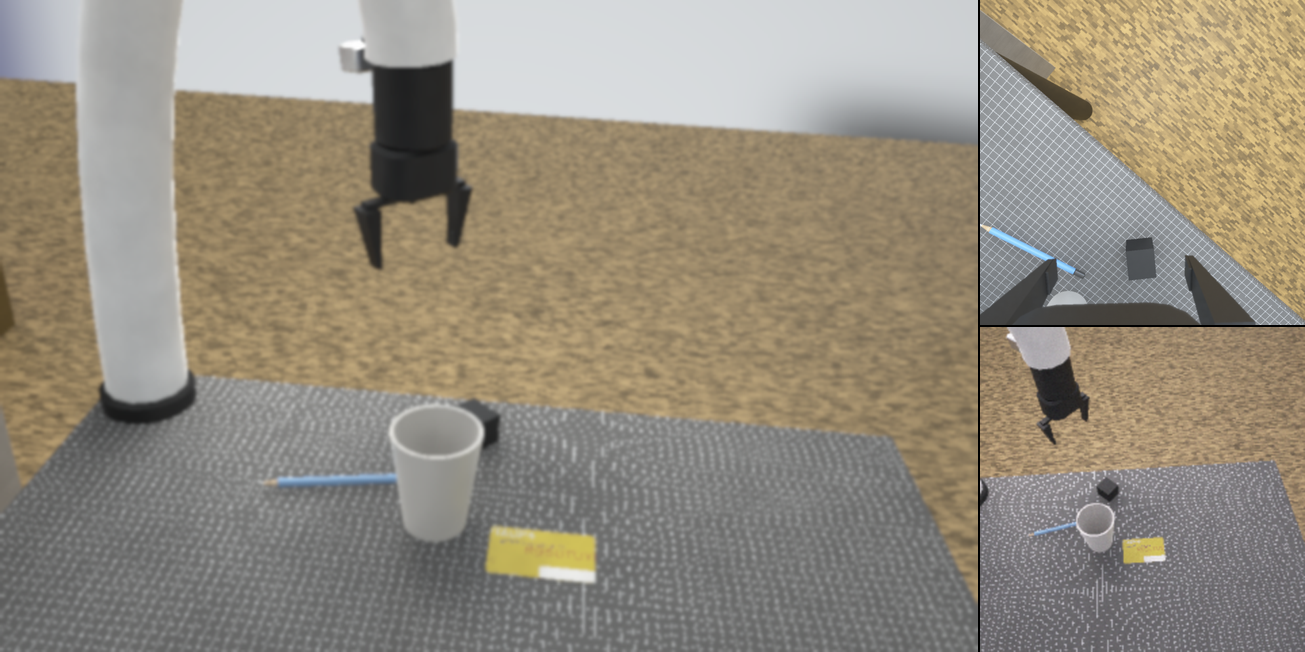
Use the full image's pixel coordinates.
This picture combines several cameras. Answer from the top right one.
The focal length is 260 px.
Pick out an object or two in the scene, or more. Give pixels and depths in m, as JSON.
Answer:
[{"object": "block", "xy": [1140, 258], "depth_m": 0.302}, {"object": "pen", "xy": [1032, 250], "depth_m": 0.319}]

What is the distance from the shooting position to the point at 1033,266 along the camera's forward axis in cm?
33.0

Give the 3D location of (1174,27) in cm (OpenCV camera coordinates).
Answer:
(14.2, -59.2, 112.4)

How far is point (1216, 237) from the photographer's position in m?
1.273

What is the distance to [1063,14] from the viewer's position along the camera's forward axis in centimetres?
109.7

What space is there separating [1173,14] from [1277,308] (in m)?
1.138

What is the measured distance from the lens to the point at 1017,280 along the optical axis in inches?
13.06

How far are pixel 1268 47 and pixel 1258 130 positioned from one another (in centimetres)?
37.3

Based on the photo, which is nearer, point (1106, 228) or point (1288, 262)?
point (1106, 228)

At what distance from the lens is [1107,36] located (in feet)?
3.666

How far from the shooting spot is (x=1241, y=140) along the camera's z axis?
3.963 feet

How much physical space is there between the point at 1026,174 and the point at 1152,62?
0.966 metres

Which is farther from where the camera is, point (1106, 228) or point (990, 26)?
point (990, 26)

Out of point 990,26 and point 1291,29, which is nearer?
point 990,26

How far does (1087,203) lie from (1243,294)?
0.802 ft

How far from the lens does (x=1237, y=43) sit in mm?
1145

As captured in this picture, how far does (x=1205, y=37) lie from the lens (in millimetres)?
1135

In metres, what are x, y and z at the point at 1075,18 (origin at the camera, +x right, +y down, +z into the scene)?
(-0.290, -0.616, 1.102)
